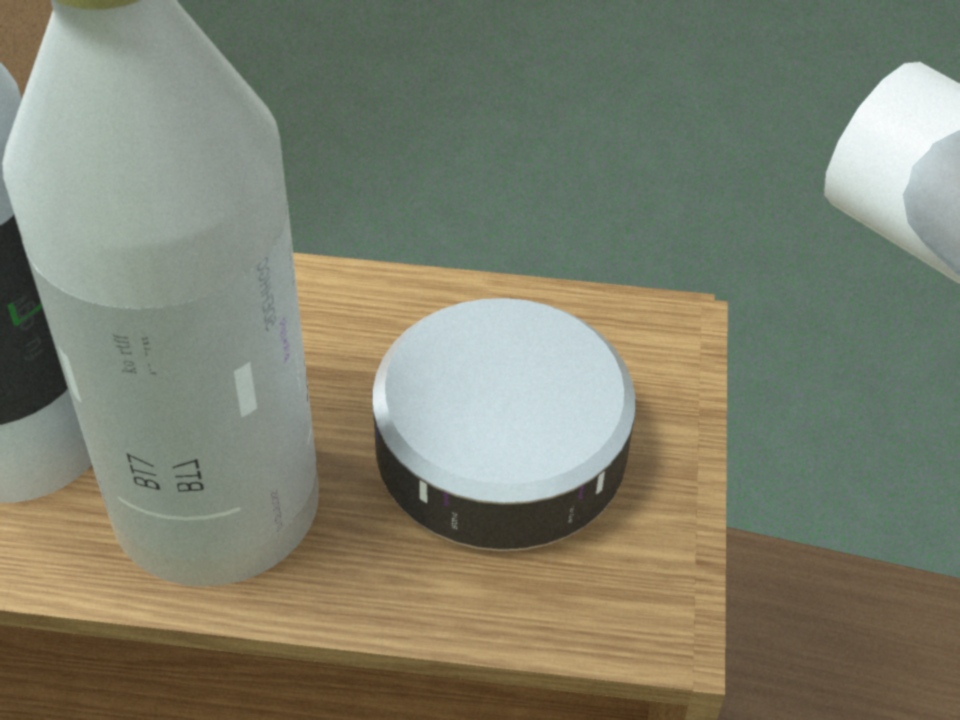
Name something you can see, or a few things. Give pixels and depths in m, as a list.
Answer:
- can (502, 423): 0.449 m

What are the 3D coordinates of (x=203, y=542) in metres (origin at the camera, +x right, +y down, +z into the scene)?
(-0.083, 0.055, 0.430)

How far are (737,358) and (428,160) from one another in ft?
1.996

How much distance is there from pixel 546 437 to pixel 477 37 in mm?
2140

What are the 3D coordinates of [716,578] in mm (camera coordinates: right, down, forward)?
(75, 69, 454)

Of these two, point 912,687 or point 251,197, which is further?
point 912,687

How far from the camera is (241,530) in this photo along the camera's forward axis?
1.414 ft

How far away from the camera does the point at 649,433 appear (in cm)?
49.2

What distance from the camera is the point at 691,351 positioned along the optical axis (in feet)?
1.697

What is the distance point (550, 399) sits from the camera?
45.6cm

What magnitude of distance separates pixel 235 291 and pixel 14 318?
90 millimetres

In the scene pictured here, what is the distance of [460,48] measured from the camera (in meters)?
2.482

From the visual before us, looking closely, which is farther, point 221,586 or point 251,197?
point 221,586

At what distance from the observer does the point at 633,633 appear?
17.37 inches

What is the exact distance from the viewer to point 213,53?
0.339 m

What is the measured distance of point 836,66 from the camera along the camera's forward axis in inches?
97.25

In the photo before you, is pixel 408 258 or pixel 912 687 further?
pixel 408 258

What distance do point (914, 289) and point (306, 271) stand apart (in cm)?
174.0
